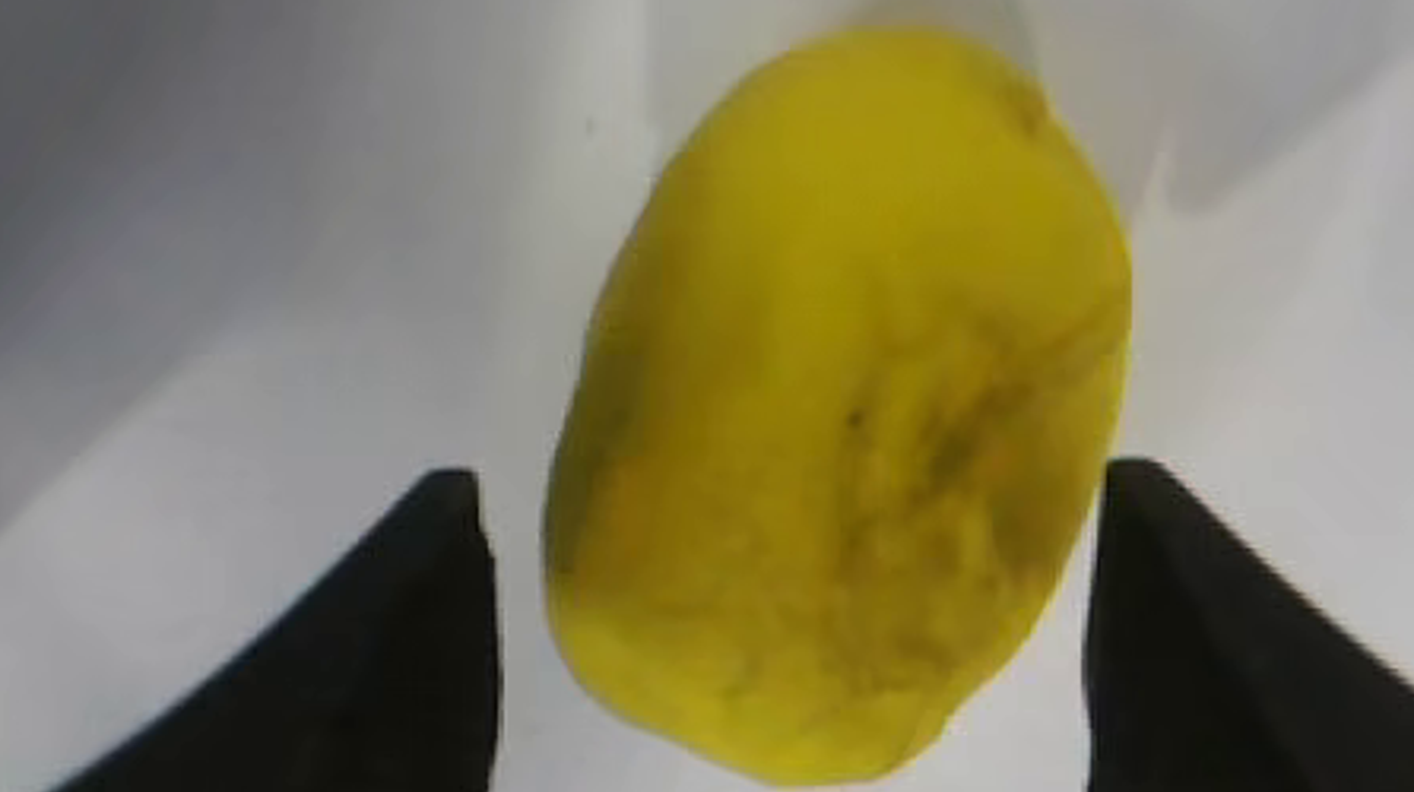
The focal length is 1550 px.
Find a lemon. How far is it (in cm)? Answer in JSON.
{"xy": [835, 445], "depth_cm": 11.6}
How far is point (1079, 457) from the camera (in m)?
0.131
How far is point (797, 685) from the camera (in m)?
0.120
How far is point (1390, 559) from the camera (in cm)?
15.9
